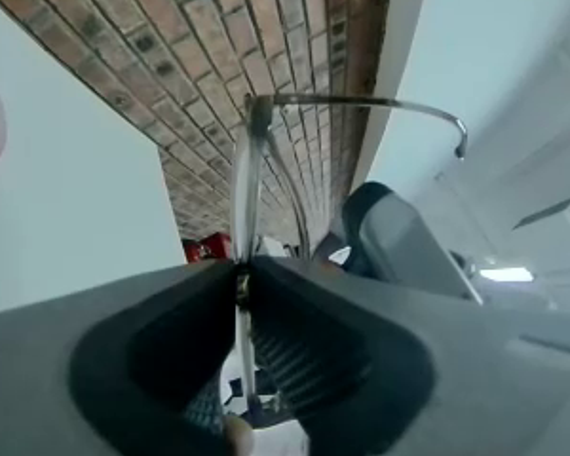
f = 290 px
(1) is the point at 211,99 further away than 50 cm from cam
Return a boolean.
Solution: true
(2) Tell me the distance from the viewpoint to the point at 384,151. Reply in plain English.
Solution: 120.2 cm or so.
(3) Could you estimate how far the point at 219,82 is from the camera? Reply in plain English.
Solution: About 59.2 cm.
(4) Work out which of the point at 377,156 and the point at 428,31 is closer to the camera. Reply in plain English.
Solution: That's the point at 428,31.
(5) Please verify whether the lens is less than 100 cm from the point at 299,61. Return a boolean.
Solution: true
(6) How far away does the point at 152,278 sit from the point where this was shot? Reply in plain English.
Solution: About 9.1 cm from the camera.
(7) what's the real distance the point at 384,151 to the point at 211,99
Reply in plain English.
Solution: Around 83.7 cm.
